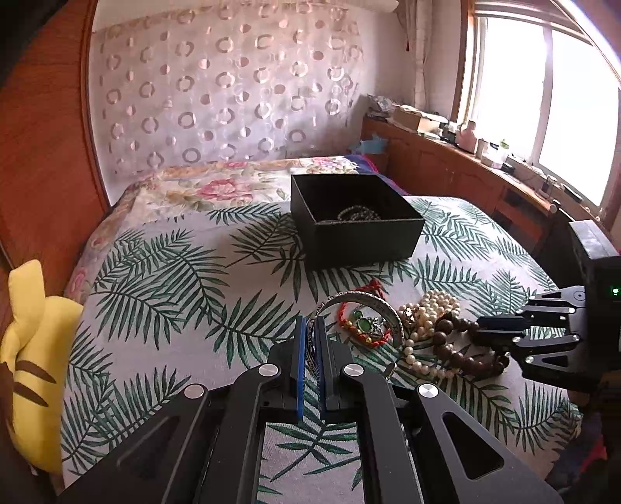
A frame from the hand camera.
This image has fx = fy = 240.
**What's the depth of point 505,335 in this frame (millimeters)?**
152 millimeters

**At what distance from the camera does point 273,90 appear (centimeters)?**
156.9 centimeters

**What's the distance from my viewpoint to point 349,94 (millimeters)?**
1756 millimeters

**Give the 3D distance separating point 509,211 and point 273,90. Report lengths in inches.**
74.9 inches

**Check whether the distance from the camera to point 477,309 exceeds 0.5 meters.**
no

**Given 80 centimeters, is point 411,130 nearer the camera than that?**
no

